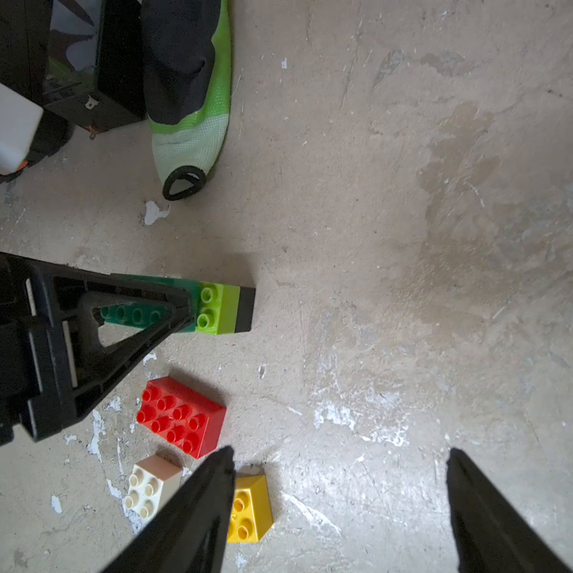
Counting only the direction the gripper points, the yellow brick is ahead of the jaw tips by 65 millimetres.
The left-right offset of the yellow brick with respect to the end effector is 55 millimetres left.
